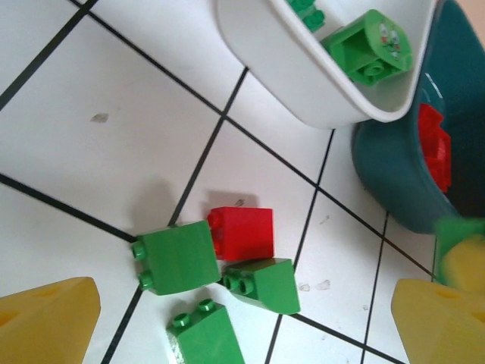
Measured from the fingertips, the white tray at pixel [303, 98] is 16.3 centimetres away.
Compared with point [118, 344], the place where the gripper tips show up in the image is higher.
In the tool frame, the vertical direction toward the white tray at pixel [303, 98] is up.
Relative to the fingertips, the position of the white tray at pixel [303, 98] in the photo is higher.
